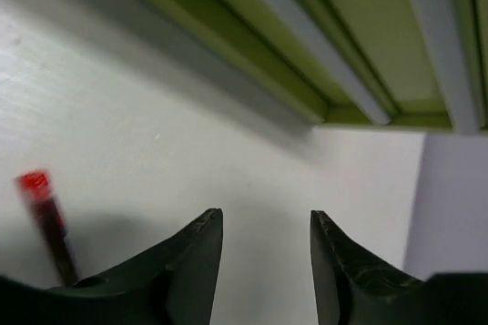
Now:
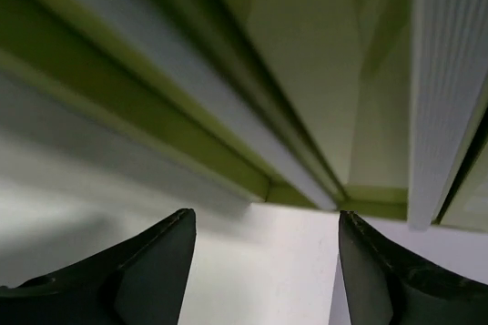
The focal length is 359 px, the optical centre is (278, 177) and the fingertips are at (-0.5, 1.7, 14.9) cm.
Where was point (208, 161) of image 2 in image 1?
[269, 71]
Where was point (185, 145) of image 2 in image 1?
[248, 52]
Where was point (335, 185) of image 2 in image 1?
[389, 99]
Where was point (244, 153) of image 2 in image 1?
[301, 68]
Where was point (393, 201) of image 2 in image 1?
[440, 110]
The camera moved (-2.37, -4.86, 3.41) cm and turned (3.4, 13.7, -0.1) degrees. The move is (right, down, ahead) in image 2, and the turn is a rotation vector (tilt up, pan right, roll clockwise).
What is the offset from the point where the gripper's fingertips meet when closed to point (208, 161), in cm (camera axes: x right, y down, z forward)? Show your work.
In image 1: (269, 71)
Lens distortion: small
Without the rotation = (269, 71) rotated by (-3.4, -13.7, 0.1) degrees = (182, 91)
Parallax in y = 91 - 161 = -70 px
Pixels from centre = 91 - 177 = -86 px
Depth = (focal length × move down - pixels from centre × move ahead) / parallax = (359 × (-4.86) - (-86) × 3.41) / (-70) = (-1744.74 - (-293.26)) / (-70) = -1451.48 / (-70) = 20.7 cm
Right of the camera = (x - centre x) × depth / focal length = (208 - 278) × 20.7 / 359 = -4.0 cm
Down from the camera = (y - centre y) × depth / focal length = (161 - 177) × 20.7 / 359 = -0.9 cm
Offset = (right, down, depth) - fingertips = (-4.0, -0.9, 20.7) - (-0.5, 1.7, 14.9) = (-3.5, -2.6, 5.8) cm
Between the fingers? no
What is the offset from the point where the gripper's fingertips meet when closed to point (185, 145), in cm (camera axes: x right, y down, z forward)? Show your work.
In image 1: (248, 52)
Lens distortion: small
Without the rotation = (248, 52) rotated by (-3.4, -13.7, 0.1) degrees = (160, 70)
Parallax in y = 70 - 145 = -75 px
Pixels from centre = 70 - 177 = -107 px
Depth = (focal length × move down - pixels from centre × move ahead) / parallax = (359 × (-4.86) - (-107) × 3.41) / (-75) = (-1744.74 - (-364.87)) / (-75) = -1379.87 / (-75) = 18.4 cm
Right of the camera = (x - centre x) × depth / focal length = (185 - 278) × 18.4 / 359 = -4.8 cm
Down from the camera = (y - centre y) × depth / focal length = (145 - 177) × 18.4 / 359 = -1.6 cm
Offset = (right, down, depth) - fingertips = (-4.8, -1.6, 18.4) - (-0.5, 1.7, 14.9) = (-4.3, -3.3, 3.5) cm
Between the fingers? no
